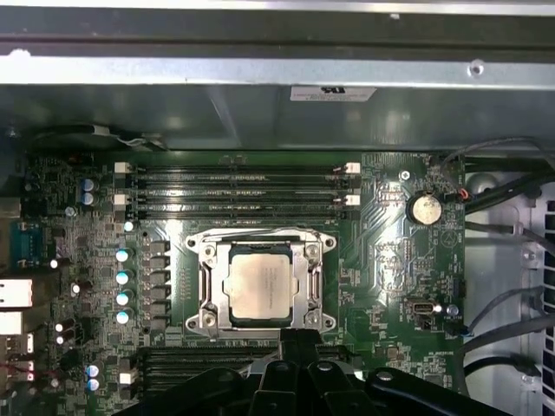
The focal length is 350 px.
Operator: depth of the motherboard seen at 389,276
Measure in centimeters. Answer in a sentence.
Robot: The motherboard seen at 389,276 lies at roughly 24.3 centimeters from the camera.
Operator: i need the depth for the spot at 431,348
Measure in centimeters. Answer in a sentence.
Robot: Looking through the camera, the spot at 431,348 is about 24.4 centimeters away.
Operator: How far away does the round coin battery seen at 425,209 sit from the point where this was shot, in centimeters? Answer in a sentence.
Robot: Relative to the camera, the round coin battery seen at 425,209 sits at a depth of 23.7 centimeters.
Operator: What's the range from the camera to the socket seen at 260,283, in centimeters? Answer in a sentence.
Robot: The socket seen at 260,283 has a depth from the camera of 23.2 centimeters.
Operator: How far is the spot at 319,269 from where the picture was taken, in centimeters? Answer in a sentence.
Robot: Judging by eye, the spot at 319,269 is 23.5 centimeters from the camera.
